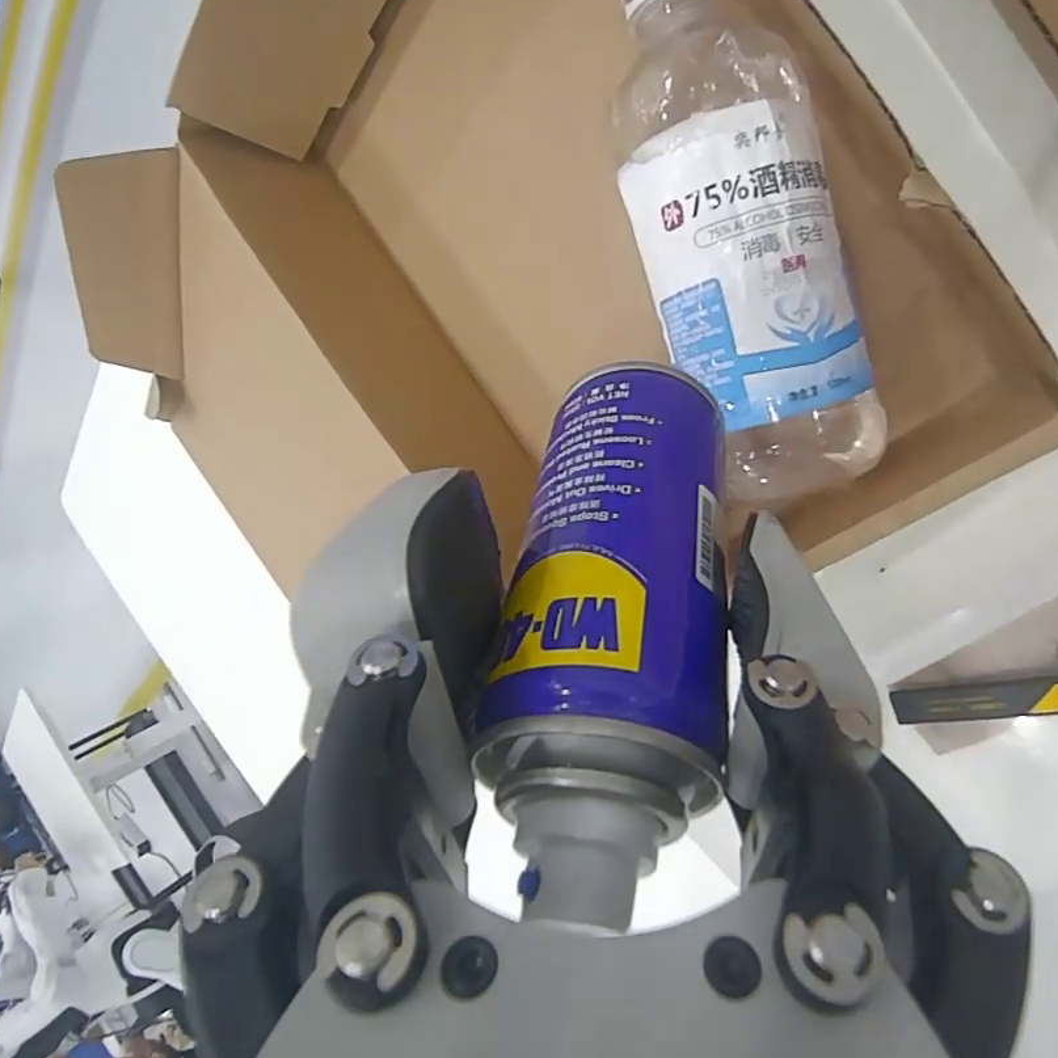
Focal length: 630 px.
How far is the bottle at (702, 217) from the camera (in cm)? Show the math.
Real size: about 6.1 cm
Opposite edges: (632, 234), (829, 187)
Size in pixels = sqrt((829 - 632)^2 + (234 - 187)^2) = 203 px
Distance = focal length * real size / size in pixels = 630 * 6.1 / 203 = 18.9 cm
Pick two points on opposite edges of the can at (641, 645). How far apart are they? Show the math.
Real size: about 4.1 cm
Opposite edges: (498, 645), (725, 645)
Size in pixels = 725 - 498 = 227 px
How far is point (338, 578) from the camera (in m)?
0.10
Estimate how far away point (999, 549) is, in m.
0.23
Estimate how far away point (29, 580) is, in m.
3.39
